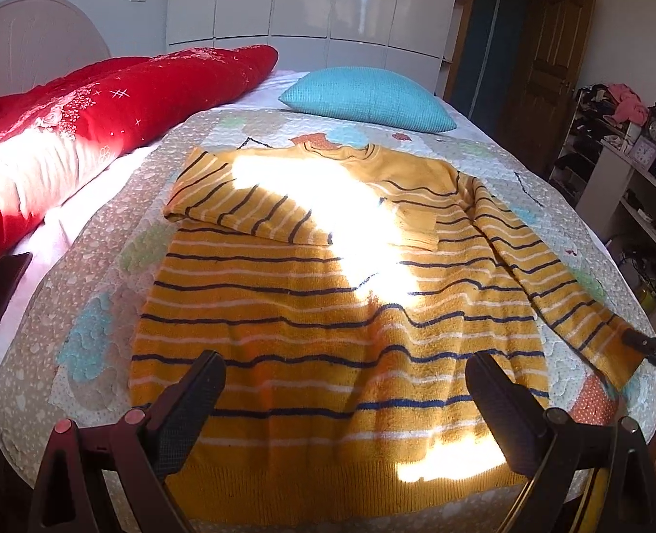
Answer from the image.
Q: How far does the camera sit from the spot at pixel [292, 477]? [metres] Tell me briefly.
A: Maybe 0.145 metres.
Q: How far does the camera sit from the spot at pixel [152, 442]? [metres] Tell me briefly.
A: Maybe 0.057 metres.
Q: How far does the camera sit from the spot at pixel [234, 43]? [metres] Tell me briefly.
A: Maybe 1.670 metres.
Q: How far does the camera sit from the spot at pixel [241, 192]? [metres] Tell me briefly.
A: Maybe 0.358 metres.
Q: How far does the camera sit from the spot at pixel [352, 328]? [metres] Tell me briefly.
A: Maybe 0.235 metres.
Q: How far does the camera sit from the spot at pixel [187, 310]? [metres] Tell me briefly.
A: Maybe 0.234 metres.
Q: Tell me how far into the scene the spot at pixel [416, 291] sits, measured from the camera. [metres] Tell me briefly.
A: Its depth is about 0.272 metres.
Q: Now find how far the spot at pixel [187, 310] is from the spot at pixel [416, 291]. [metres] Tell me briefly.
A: Roughly 0.210 metres in a straight line.
